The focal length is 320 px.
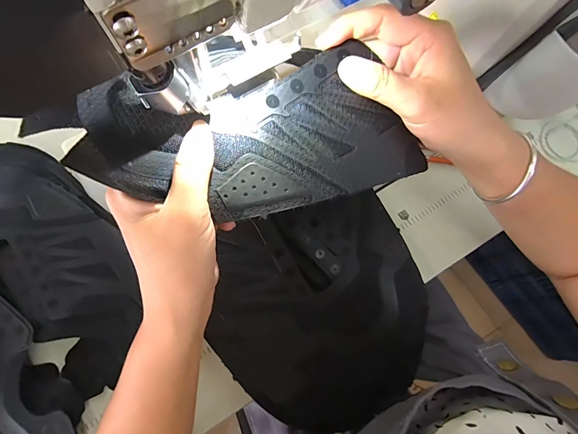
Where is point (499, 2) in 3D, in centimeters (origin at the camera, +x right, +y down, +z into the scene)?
(17.5, -17.9, 27.0)

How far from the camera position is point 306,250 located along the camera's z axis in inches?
11.91

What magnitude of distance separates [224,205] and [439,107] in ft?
0.472

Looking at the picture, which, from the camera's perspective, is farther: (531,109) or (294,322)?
(531,109)

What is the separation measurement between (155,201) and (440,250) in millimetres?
315

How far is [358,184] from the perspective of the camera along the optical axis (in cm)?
21.4

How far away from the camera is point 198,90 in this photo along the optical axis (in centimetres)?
19.5

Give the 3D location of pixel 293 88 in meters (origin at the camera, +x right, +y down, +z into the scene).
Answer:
(0.003, -0.081, 0.205)

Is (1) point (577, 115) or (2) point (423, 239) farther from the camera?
(1) point (577, 115)

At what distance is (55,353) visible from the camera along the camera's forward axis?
1.087 feet

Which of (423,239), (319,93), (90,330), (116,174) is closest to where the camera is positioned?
(116,174)

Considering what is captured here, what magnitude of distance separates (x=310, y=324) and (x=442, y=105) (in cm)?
20.2

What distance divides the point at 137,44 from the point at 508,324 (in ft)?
4.359

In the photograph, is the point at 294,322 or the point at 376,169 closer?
the point at 376,169

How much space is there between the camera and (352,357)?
29.6cm

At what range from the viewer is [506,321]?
1.092 metres

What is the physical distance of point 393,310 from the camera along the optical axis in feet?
0.982

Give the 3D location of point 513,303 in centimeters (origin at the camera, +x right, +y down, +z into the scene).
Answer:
(80.9, 31.2, 116.9)

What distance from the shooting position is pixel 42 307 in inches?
12.18

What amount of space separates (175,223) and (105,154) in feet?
0.176

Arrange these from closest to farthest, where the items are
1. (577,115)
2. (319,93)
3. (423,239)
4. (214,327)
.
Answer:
1. (319,93)
2. (214,327)
3. (423,239)
4. (577,115)

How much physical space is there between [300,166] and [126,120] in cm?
10.3

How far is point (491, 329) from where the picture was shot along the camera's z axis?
1.084 meters
